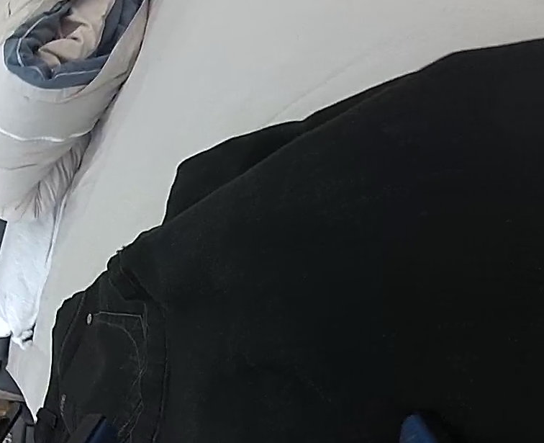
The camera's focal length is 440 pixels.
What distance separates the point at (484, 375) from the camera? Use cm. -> 9.6 centimetres
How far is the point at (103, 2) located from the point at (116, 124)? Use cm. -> 44.0 centimetres
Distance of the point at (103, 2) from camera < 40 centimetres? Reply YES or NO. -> NO
